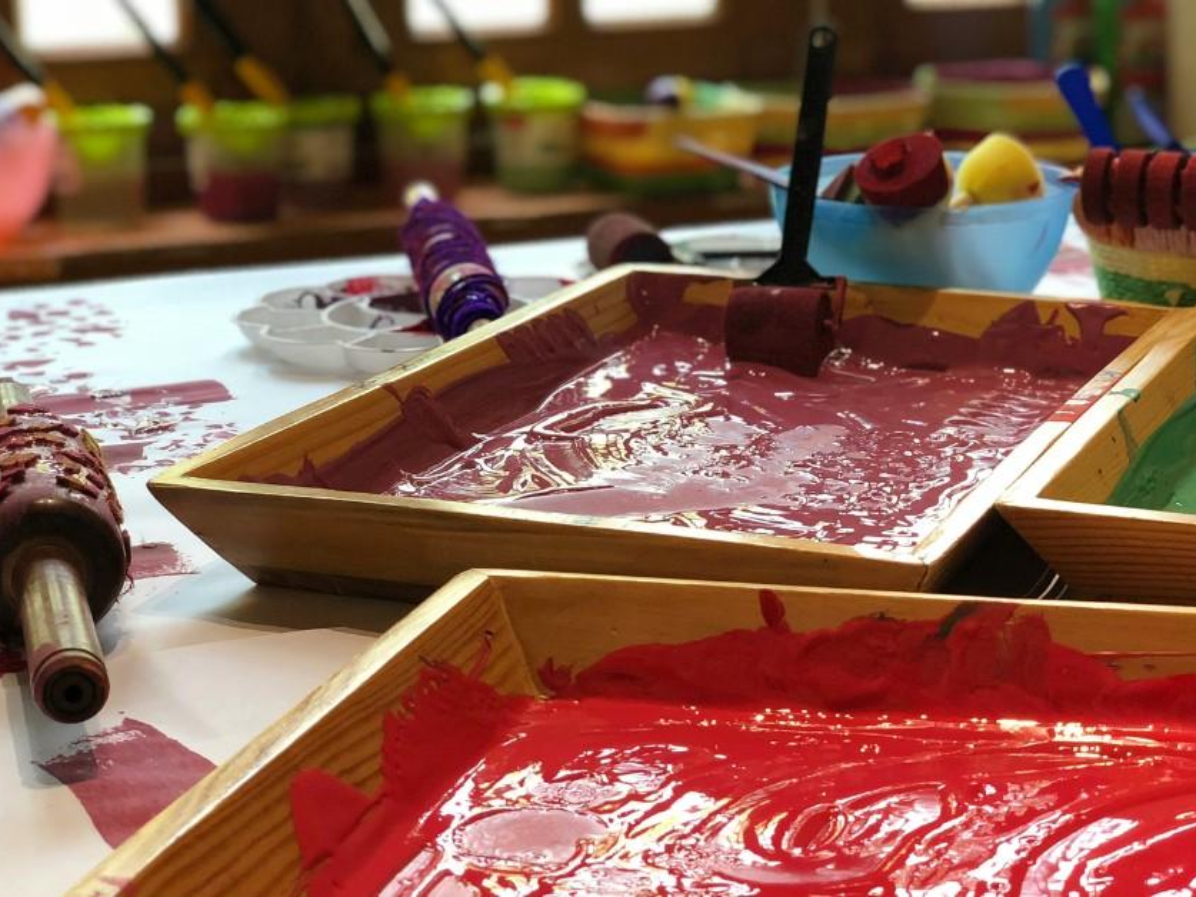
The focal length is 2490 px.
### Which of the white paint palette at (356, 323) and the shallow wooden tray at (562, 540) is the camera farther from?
The white paint palette

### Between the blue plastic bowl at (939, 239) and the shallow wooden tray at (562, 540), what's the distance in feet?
1.2 feet

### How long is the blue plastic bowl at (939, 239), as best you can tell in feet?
0.5 feet

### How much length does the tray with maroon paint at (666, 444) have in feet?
1.4 feet

